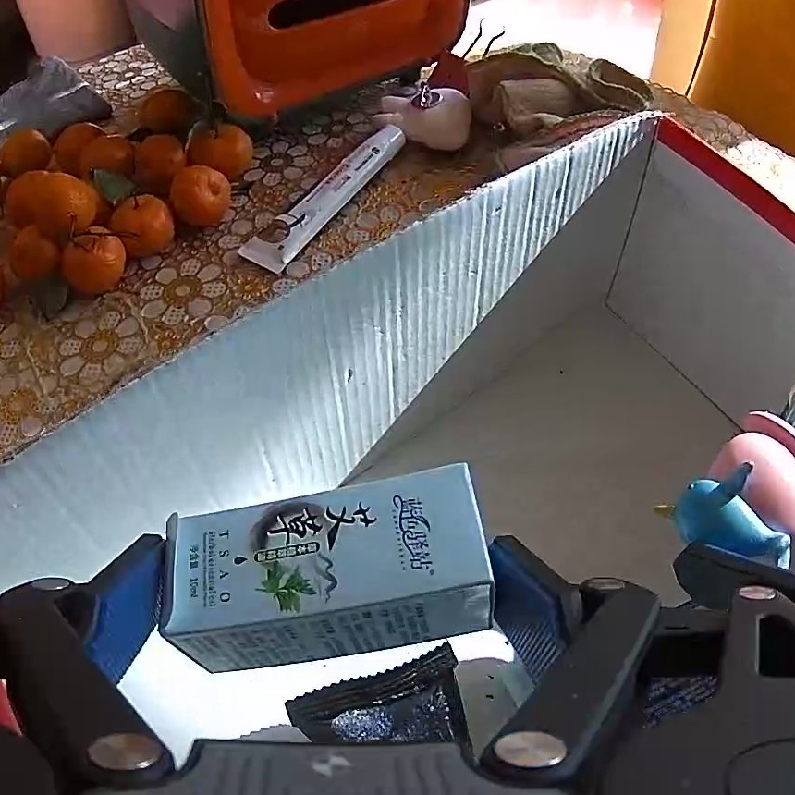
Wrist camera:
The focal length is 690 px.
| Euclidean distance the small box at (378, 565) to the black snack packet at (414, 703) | 9 cm |
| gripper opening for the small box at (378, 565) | 3 cm |
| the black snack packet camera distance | 19 cm |
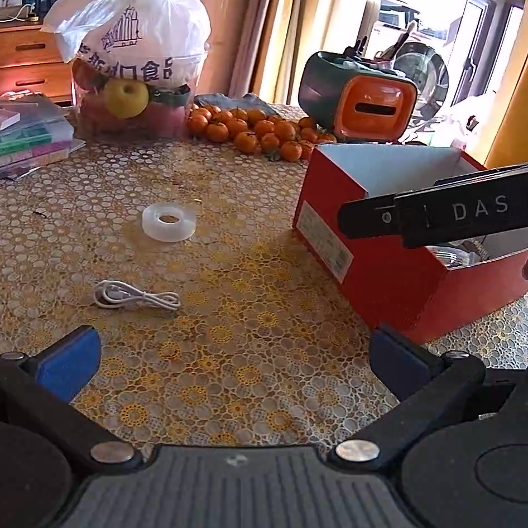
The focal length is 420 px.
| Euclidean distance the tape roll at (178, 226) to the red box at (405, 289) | 24 cm |
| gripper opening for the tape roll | 6 cm |
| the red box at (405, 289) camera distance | 33 cm |
